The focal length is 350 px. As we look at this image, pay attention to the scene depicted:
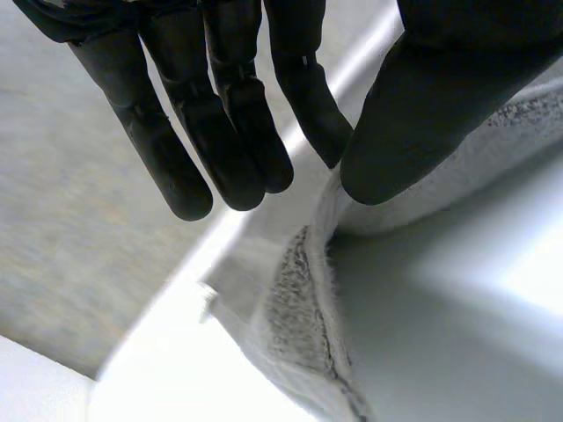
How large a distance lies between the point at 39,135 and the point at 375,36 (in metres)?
0.64

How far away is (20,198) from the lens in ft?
1.80

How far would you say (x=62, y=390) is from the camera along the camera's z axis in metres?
0.53

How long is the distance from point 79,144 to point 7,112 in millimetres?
106

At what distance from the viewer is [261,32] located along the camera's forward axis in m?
0.67

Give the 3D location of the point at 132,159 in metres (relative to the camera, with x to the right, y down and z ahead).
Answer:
(-0.263, -0.096, 0.604)

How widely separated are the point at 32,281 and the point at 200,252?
0.903 ft

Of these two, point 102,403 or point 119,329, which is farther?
point 119,329

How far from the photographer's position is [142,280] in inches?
24.93

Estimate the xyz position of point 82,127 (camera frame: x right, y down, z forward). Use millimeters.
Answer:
(-333, -145, 570)

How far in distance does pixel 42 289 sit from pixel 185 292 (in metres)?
0.25

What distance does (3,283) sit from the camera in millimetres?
551

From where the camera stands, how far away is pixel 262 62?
2.216ft

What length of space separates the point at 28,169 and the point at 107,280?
22.1 cm

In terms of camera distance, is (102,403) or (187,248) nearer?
(102,403)

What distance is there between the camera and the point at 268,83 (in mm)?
686

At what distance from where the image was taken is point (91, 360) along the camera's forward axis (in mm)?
610

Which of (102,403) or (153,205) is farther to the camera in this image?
(153,205)

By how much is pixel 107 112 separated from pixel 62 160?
0.352 ft

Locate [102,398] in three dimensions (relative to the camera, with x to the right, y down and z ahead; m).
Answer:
(-0.271, 0.279, 0.516)

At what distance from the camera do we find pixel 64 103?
0.56m
